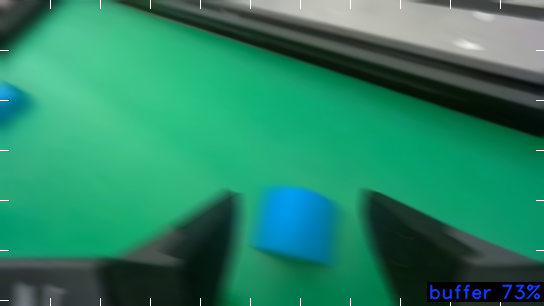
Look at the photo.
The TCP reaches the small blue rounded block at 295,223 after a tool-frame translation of 0.001 m to the left, 0.013 m down and 0.003 m forward.
